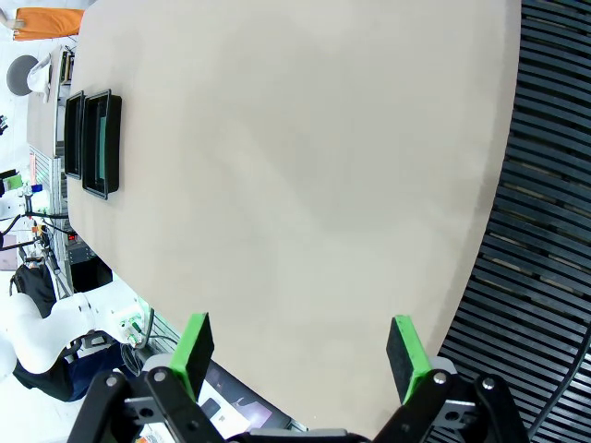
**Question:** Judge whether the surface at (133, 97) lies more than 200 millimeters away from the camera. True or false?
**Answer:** true

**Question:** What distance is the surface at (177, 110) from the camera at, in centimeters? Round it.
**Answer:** 38 centimeters, roughly.

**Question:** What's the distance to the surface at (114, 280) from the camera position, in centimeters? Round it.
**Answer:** The surface at (114, 280) sits about 87 centimeters away.

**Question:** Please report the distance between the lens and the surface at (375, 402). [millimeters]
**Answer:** Somewhere near 279 millimeters.

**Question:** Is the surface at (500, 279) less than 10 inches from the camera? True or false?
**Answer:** true

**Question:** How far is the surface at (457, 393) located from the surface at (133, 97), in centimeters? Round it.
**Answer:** I'd say 54 centimeters.

